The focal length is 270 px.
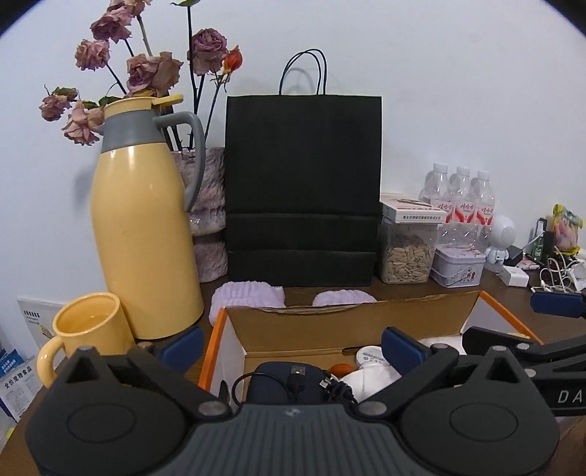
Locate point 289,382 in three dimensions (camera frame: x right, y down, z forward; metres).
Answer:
(-0.004, 0.097, 0.210)

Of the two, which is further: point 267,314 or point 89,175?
point 89,175

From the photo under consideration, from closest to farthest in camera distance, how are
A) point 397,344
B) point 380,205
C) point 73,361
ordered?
point 73,361, point 397,344, point 380,205

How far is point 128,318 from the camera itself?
302 millimetres

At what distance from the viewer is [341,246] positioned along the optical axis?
446 mm

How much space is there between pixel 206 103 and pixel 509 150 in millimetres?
705

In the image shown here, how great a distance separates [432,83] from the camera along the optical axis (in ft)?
1.40

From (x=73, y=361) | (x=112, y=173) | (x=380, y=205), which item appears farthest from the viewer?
(x=380, y=205)

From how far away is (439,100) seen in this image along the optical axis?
44.0cm

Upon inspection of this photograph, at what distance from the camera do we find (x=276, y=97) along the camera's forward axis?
14.59 inches

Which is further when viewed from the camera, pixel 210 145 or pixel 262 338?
pixel 210 145

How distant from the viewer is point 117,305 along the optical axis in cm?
26.2

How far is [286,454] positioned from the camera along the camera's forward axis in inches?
1.77

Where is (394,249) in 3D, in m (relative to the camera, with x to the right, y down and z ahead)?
(0.172, -0.025, 0.444)

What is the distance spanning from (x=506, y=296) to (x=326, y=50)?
1.957ft

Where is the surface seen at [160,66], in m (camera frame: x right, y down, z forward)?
(-0.177, -0.264, 0.259)

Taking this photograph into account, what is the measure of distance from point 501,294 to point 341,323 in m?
0.38

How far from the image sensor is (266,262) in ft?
1.51

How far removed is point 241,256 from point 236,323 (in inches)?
7.59

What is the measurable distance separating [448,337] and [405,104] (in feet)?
1.46

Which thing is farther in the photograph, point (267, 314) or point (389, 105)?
point (389, 105)

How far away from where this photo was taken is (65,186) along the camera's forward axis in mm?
498

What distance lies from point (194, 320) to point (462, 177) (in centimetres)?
57.8
